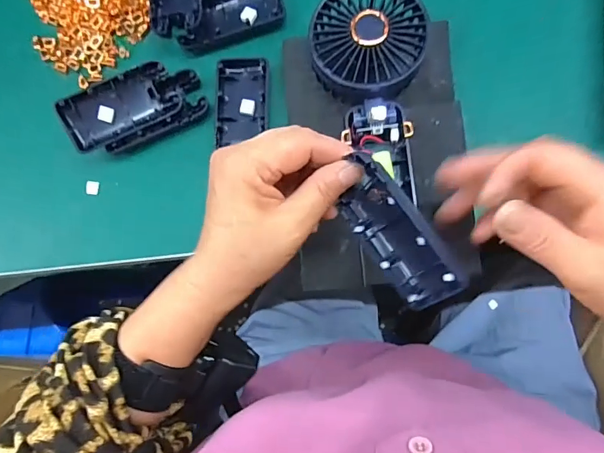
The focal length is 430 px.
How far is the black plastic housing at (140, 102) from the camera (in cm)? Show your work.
Edges: (68, 135), (200, 79)
True span ≈ 11.9 cm
Span in the image = √((200 - 68)² + (135 - 79)²) = 143 px
Distance from the camera = focal length × true span / span in the image = 430 × 11.9 / 143 = 35.8 cm
